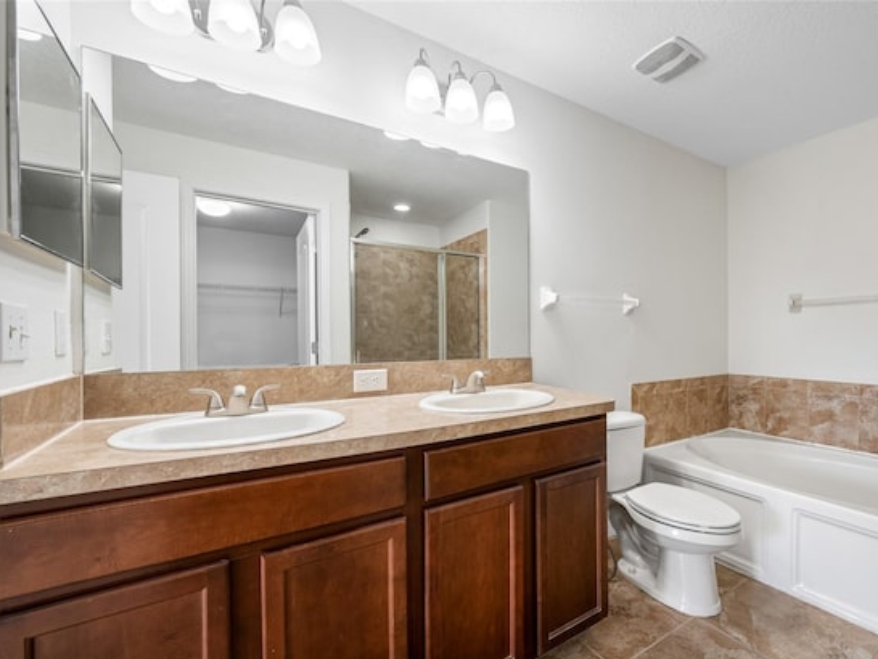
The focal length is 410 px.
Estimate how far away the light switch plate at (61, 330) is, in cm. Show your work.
Edge pixels: (60, 310), (61, 357)
Actual span ≈ 12.1 cm
Span in the image = √((61 - 60)² + (357 - 310)²) = 47 px
Depth = focal length × actual span / span in the image = 410 × 12.1 / 47 = 105.6 cm
